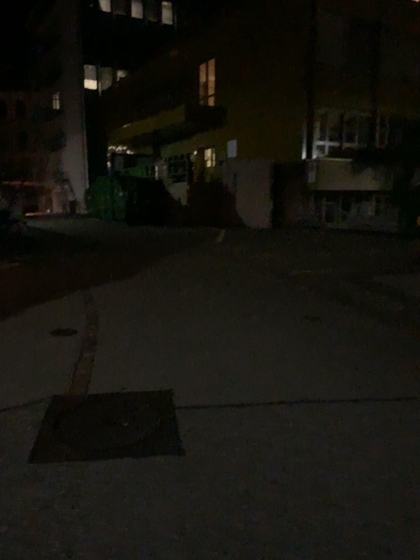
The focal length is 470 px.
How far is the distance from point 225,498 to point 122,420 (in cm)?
97

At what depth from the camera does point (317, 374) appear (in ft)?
12.6

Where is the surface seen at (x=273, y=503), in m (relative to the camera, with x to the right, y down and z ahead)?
(0.31, 1.09, 2.23)

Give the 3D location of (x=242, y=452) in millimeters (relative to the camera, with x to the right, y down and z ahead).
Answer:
(191, 1012, 2648)

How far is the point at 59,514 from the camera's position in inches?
83.2

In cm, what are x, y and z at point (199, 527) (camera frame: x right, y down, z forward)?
(-4, 110, 204)

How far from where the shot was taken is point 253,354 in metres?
4.20

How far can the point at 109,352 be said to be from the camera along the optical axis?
13.6 ft

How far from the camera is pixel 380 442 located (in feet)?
9.23

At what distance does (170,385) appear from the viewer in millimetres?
3559

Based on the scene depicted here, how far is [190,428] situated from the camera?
290cm

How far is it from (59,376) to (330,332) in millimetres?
2640

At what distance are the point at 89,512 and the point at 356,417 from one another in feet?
5.95

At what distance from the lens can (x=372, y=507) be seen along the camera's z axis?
221 cm

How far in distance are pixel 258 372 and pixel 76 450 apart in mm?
1694

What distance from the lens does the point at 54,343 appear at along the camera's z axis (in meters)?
4.29
